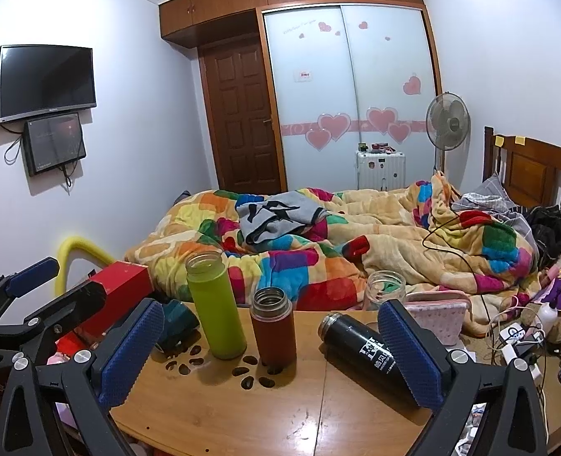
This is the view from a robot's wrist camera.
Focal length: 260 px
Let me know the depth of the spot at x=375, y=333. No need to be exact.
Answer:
Around 13 in
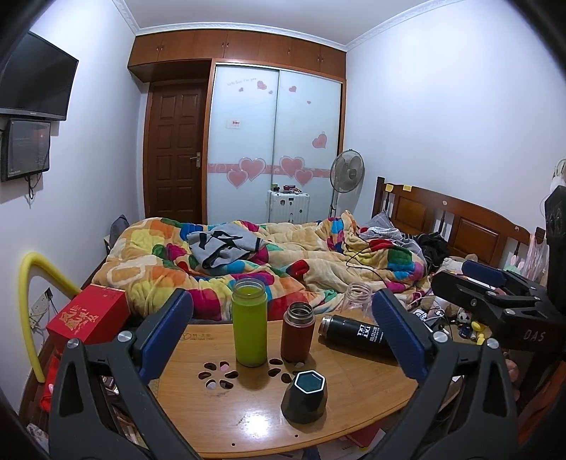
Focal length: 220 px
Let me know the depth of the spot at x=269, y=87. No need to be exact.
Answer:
Around 80 in
